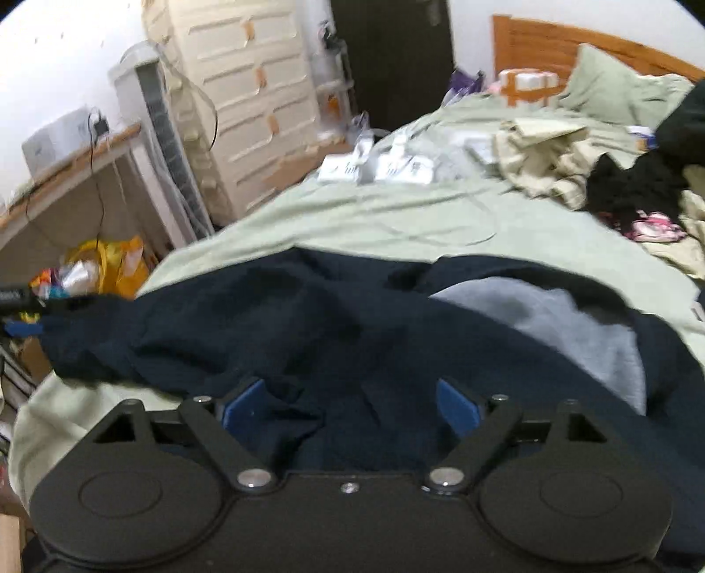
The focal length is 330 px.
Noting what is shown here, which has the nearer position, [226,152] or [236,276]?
[236,276]

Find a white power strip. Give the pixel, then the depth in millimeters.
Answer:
(407,169), 549 millimeters

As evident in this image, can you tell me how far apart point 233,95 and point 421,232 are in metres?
1.285

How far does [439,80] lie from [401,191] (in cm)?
146.4

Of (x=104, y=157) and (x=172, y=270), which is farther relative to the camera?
(x=104, y=157)

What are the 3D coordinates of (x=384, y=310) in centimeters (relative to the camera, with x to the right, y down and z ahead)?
(1.8, 0.3, 20.4)

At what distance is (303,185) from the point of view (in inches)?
24.12

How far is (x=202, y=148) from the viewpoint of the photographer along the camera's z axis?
1.223m

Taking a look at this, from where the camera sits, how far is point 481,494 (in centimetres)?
4.9

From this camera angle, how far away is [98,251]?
791mm

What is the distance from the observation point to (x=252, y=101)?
127.3cm

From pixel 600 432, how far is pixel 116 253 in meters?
1.186

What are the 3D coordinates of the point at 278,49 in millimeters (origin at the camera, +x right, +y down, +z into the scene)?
(-375, -1261, 1240)

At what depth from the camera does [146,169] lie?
3.039ft

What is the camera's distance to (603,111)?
2.743ft

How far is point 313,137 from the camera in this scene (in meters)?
1.664

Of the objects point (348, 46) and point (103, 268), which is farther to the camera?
point (348, 46)

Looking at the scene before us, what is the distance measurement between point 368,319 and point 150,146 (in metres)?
1.188
